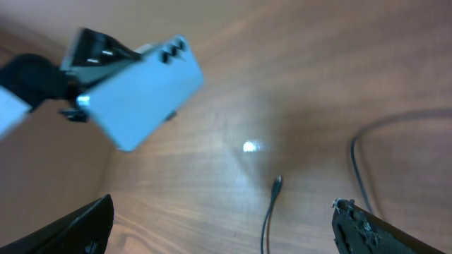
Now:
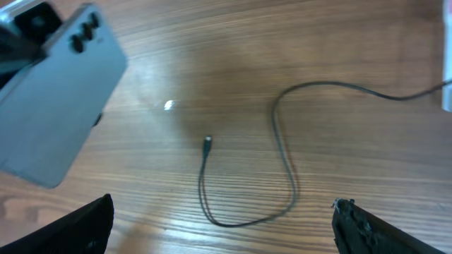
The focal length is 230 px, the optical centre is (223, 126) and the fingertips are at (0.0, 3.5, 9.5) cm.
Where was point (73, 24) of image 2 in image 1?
[164, 43]
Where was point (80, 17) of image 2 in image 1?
[170, 40]
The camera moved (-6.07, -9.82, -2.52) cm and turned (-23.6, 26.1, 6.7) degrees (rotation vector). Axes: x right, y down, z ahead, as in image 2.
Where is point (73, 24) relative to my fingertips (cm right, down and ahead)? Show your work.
Match in image 1: (164, 43)
Lens distortion: small
Without the rotation = (164, 43) rotated by (23.6, -26.1, -6.7) degrees = (-56, -133)
Disparity in y = -133 - 24 = -157 px
Pixels from centre = -133 - 126 = -259 px
Depth = (focal length * move down - pixels from centre * move ahead) / disparity = (230 * (-9.82) - (-259) * (-2.52)) / (-157) = (-2258.6 - 652.68) / (-157) = -2911.28 / (-157) = 18.5 cm
Right of the camera ≈ -12.2 cm
Down from the camera ≈ -8.3 cm
From the fingertips = (right, down, depth) - fingertips = (-12.2, -8.3, 18.5) - (0.0, 3.5, 9.5) = (-12.2, -11.8, 9.0) cm
Between the fingers? no
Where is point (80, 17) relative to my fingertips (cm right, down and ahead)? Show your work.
Match in image 1: (170, 40)
Lens distortion: small
Without the rotation = (170, 40) rotated by (23.6, -26.1, -6.7) degrees = (-44, -138)
Disparity in y = -138 - 17 = -155 px
Pixels from centre = -138 - 126 = -264 px
Depth = (focal length * move down - pixels from centre * move ahead) / disparity = (230 * (-9.82) - (-264) * (-2.52)) / (-155) = (-2258.6 - 665.28) / (-155) = -2923.88 / (-155) = 18.9 cm
Right of the camera ≈ -11.9 cm
Down from the camera ≈ -9.1 cm
From the fingertips = (right, down, depth) - fingertips = (-11.9, -9.1, 18.9) - (0.0, 3.5, 9.5) = (-11.9, -12.6, 9.4) cm
Between the fingers? no
